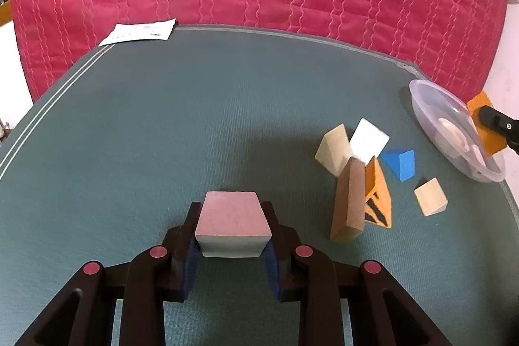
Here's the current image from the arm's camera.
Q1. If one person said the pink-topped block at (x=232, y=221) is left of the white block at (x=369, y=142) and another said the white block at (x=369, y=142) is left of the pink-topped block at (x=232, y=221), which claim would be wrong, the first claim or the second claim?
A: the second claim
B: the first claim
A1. A

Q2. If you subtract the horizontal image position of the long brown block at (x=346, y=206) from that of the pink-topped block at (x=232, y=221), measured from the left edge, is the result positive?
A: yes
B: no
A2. B

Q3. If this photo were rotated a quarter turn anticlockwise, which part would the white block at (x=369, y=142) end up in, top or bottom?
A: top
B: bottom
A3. A

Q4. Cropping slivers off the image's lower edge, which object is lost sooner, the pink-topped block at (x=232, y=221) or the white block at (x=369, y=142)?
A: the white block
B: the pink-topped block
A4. B

